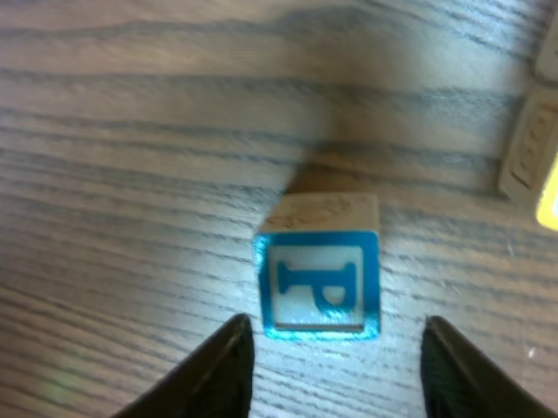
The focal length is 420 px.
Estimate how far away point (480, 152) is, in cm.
11.8
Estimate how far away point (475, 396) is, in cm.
6.1
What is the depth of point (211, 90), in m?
0.119
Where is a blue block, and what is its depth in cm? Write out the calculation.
Position in the image: (318, 266)
Edge pixels: (260, 285), (379, 285)
Size in the image = 379 - 260 = 119 px
True size ~ 2.6 cm
Distance from the camera = focal length * true size / size in the image = 420 * 2.6 / 119 = 9.2 cm
